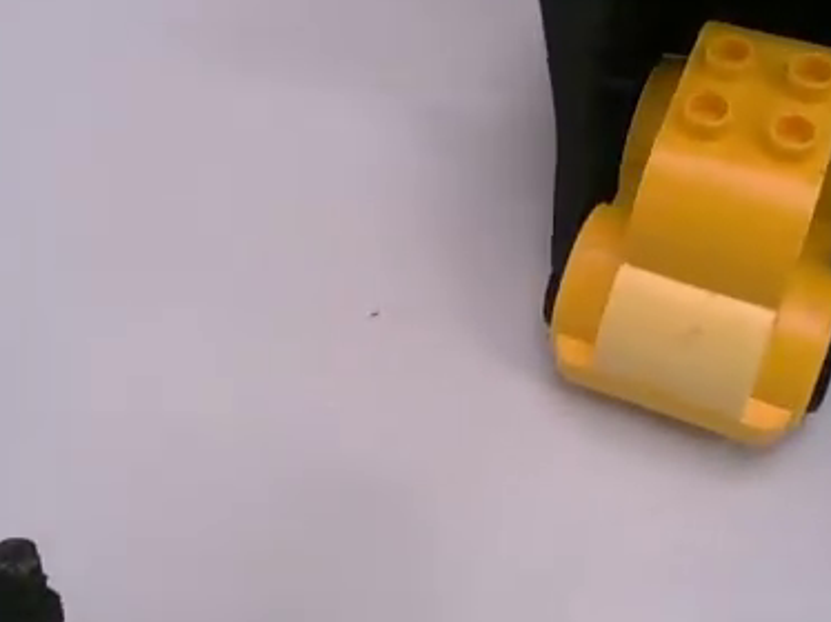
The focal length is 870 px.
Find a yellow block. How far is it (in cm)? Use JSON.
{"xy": [701, 292], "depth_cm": 17.4}
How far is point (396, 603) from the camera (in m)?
0.180
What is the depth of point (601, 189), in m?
0.196
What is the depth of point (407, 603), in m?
0.180
